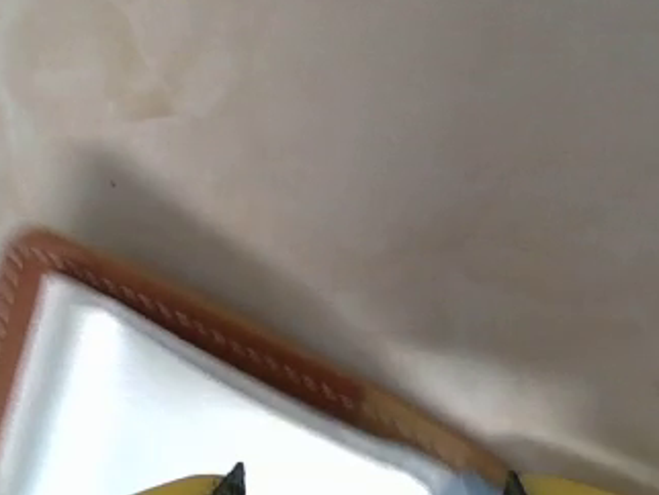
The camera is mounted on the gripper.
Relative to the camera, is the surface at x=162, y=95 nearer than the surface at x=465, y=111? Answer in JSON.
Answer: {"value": false}
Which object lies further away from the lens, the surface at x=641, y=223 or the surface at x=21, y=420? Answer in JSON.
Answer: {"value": "surface at x=21, y=420"}
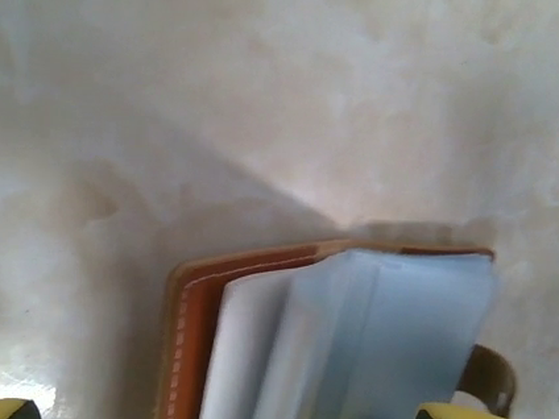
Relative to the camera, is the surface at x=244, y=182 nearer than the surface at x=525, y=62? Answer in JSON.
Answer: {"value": true}
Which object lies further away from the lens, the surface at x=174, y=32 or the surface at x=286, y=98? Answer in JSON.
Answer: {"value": "surface at x=286, y=98"}
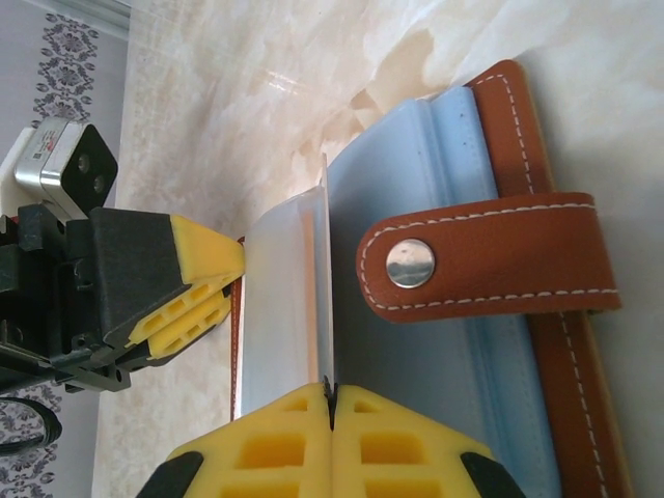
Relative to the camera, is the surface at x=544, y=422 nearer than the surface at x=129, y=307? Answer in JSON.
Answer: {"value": true}
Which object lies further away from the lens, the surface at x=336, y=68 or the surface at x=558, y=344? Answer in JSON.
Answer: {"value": "surface at x=336, y=68"}
